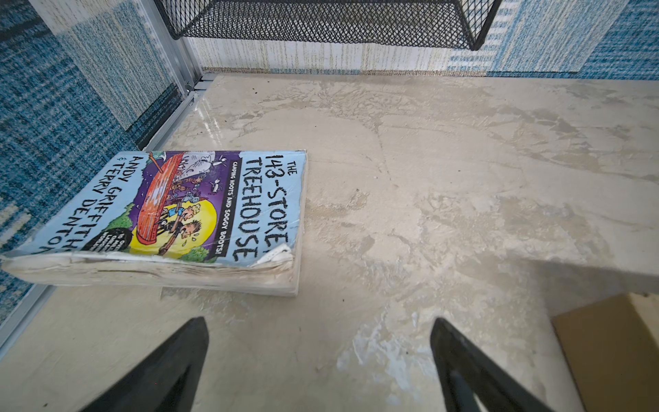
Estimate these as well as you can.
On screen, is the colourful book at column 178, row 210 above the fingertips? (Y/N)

Y

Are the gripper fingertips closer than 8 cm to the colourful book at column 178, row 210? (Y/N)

N

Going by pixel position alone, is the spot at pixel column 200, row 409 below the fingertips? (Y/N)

Y

